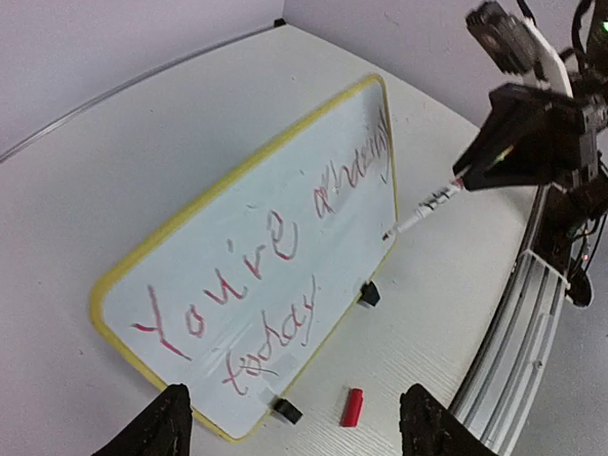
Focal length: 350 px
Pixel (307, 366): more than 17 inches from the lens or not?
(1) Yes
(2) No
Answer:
(2)
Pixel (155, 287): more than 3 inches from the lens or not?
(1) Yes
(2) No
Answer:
(1)
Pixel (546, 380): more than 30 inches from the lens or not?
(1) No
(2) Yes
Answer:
(1)
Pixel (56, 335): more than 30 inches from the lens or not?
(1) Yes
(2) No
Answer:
(2)
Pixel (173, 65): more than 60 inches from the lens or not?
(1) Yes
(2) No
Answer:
(2)
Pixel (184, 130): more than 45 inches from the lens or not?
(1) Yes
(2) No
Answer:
(2)
